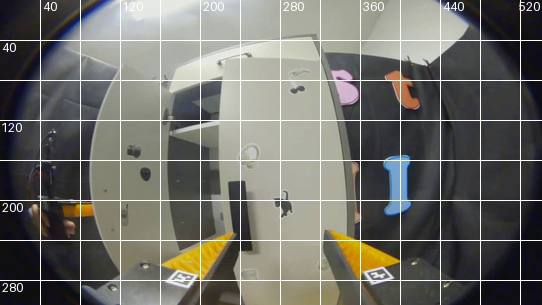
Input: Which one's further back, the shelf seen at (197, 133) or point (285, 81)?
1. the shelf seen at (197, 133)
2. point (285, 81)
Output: 1. the shelf seen at (197, 133)
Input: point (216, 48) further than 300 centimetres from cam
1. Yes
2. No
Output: 2. No
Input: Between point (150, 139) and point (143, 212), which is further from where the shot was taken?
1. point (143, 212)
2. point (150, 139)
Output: 2. point (150, 139)
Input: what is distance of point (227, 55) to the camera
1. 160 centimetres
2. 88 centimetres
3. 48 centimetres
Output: 3. 48 centimetres
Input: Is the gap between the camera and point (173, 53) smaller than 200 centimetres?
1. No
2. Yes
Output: 2. Yes
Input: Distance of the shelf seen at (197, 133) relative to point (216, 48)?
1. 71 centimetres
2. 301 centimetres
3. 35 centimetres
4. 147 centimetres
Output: 4. 147 centimetres
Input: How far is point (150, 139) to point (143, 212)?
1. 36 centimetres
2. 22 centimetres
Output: 2. 22 centimetres
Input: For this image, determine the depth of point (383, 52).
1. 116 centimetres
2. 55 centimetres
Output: 1. 116 centimetres
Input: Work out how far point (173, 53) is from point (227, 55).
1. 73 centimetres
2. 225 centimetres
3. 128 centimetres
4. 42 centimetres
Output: 3. 128 centimetres
